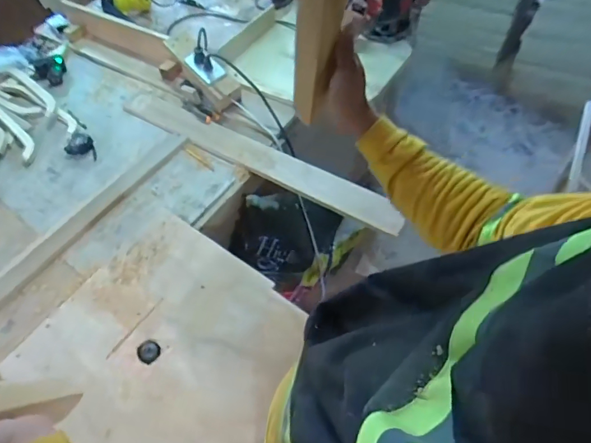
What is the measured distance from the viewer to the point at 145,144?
1.11 m

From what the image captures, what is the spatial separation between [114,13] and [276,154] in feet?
2.59

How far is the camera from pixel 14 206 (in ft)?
3.26

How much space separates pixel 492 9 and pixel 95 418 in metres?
2.29

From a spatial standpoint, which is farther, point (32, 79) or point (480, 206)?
point (32, 79)

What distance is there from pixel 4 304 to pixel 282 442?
776 mm

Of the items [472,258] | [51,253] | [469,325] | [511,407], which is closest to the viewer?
[511,407]

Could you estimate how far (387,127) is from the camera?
53.1cm

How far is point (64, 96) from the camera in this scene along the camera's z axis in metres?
1.21

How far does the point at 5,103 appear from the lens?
1.17 meters

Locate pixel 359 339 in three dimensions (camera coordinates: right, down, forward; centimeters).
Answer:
(4.4, 8.2, 30.0)

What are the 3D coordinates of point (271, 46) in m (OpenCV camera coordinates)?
(-0.077, -0.551, 1.251)

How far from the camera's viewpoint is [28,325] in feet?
2.70

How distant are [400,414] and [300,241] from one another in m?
0.99

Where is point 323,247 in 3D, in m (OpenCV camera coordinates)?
(0.077, 0.075, 1.240)

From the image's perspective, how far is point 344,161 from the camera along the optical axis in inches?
44.32

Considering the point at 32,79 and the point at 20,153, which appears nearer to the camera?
the point at 20,153

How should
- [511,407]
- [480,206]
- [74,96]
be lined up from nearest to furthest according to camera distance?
1. [511,407]
2. [480,206]
3. [74,96]

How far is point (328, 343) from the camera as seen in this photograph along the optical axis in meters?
0.31

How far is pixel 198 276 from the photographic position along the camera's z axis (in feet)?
2.83

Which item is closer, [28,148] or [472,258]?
[472,258]

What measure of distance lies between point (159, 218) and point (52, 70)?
732 millimetres

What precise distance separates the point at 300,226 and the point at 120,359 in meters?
0.59
